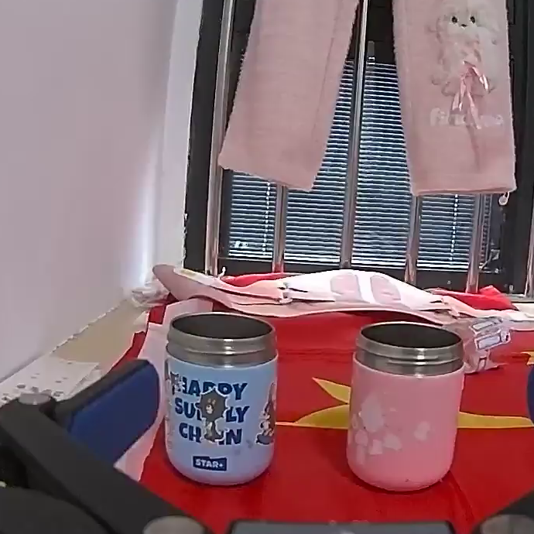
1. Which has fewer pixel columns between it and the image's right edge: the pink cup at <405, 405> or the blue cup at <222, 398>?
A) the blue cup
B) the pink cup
B
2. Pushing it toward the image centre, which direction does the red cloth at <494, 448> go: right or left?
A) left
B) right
A
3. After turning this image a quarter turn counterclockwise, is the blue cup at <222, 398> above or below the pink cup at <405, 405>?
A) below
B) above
A
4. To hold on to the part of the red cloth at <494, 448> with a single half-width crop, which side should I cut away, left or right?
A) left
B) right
A
